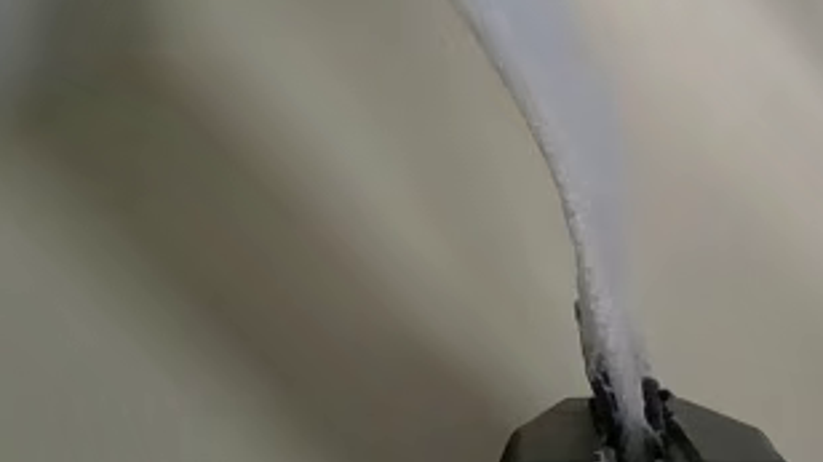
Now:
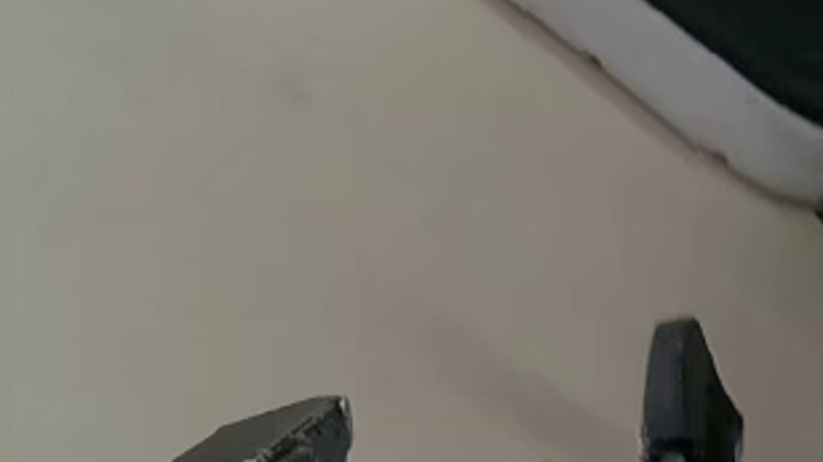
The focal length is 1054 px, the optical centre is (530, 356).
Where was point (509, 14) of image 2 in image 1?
out of view
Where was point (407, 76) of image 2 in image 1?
out of view
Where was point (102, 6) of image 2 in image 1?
out of view
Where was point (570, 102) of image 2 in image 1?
out of view
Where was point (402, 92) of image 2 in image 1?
out of view
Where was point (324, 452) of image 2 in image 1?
on the gripper
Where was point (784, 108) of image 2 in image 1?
out of view
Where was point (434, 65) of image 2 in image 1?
out of view
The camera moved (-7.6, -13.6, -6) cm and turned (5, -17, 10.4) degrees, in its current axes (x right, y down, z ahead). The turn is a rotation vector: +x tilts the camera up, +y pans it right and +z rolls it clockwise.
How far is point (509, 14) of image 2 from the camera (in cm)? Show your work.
Match in image 1: out of view, so can't triangulate
Depth ≈ 28.7 cm
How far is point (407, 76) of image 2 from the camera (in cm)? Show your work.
Match in image 1: out of view, so can't triangulate
Depth ≈ 25.6 cm
